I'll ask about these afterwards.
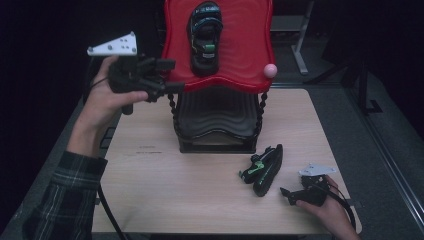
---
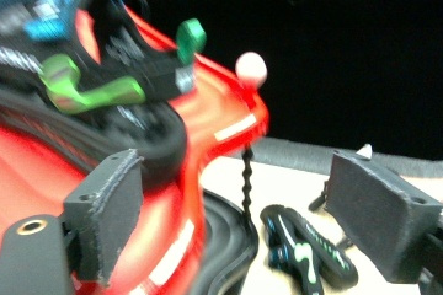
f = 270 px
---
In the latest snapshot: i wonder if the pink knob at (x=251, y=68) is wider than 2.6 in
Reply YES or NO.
NO.
